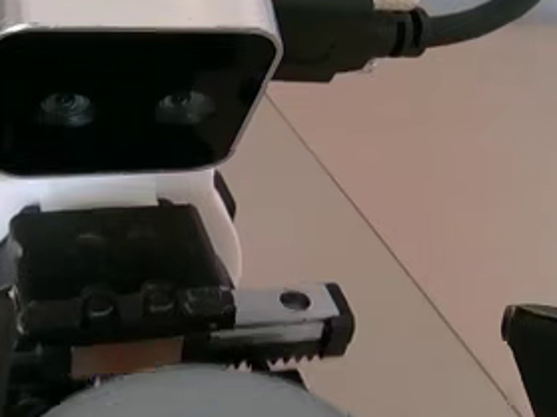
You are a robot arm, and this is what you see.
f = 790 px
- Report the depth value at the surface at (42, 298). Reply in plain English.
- From the lens, the surface at (42, 298) is about 5.0 in away.
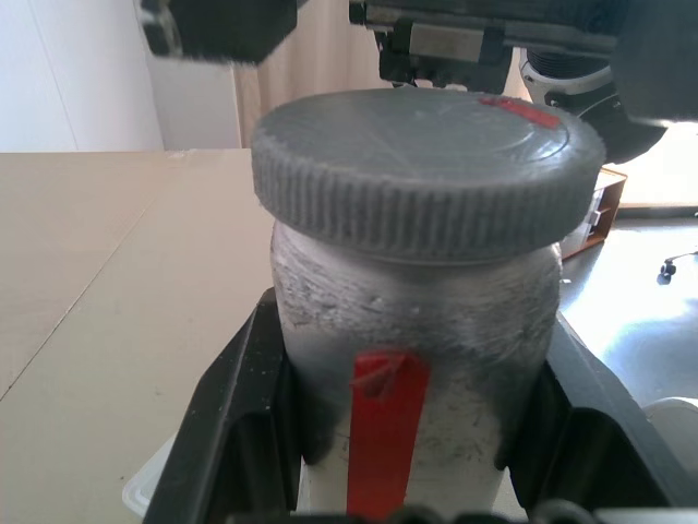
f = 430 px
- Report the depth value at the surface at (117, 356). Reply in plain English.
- From the lens, the surface at (117, 356) is about 11.6 in away.
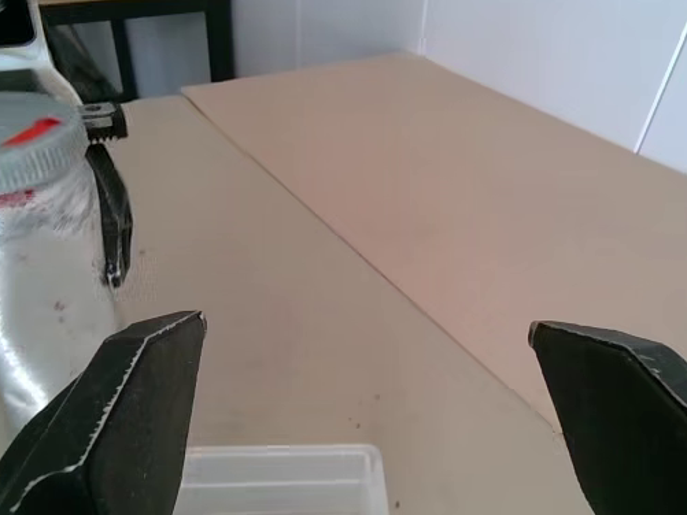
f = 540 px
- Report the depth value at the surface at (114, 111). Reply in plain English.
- From the lens, the surface at (114, 111) is about 7.6 in away.
